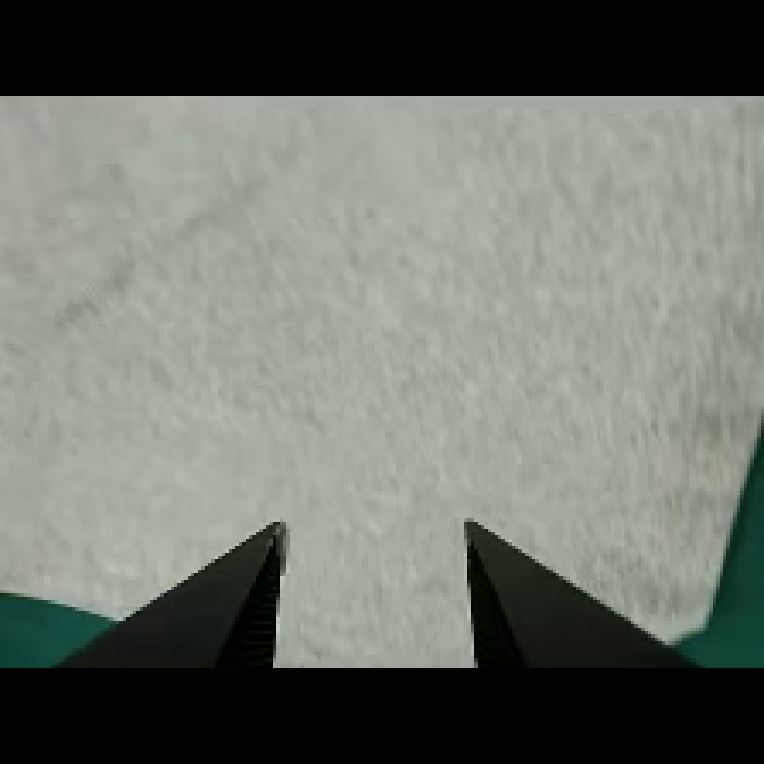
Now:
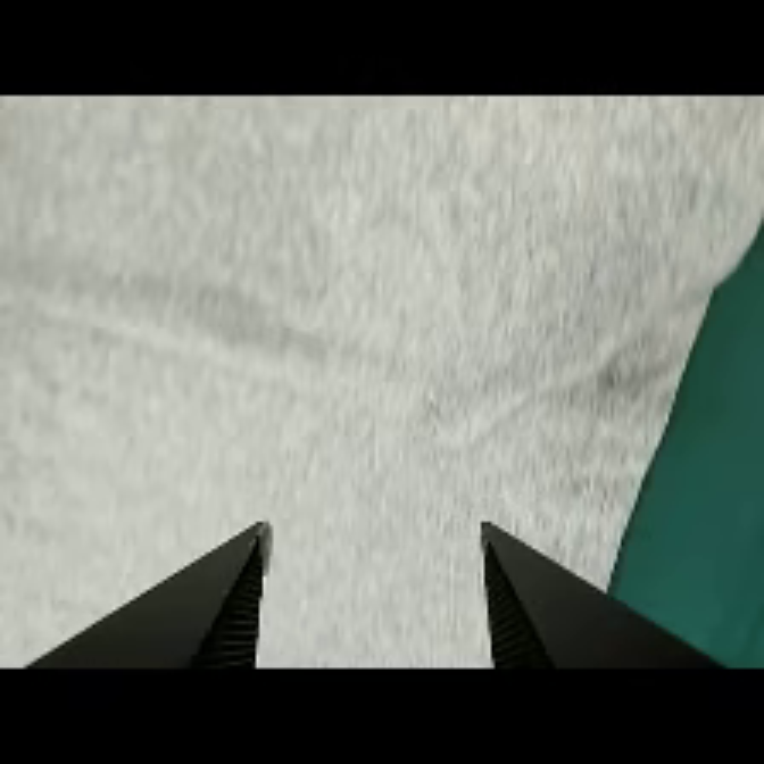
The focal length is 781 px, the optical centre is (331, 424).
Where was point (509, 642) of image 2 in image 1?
on the gripper
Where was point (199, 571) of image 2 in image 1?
on the gripper
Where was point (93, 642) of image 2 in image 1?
on the gripper
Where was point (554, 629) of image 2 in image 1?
on the gripper
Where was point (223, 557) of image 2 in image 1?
on the gripper
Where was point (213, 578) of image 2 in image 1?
on the gripper
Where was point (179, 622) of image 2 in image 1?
on the gripper
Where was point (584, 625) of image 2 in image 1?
on the gripper
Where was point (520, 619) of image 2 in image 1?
on the gripper
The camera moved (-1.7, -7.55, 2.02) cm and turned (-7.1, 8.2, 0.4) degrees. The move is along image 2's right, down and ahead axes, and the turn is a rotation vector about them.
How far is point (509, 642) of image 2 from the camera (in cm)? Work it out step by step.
Same point in image 1: it moves with the camera, so can't triangulate
Depth: about 14.3 cm
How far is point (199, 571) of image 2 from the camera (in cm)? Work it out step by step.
Same point in image 1: it moves with the camera, so can't triangulate
Depth: about 13.9 cm
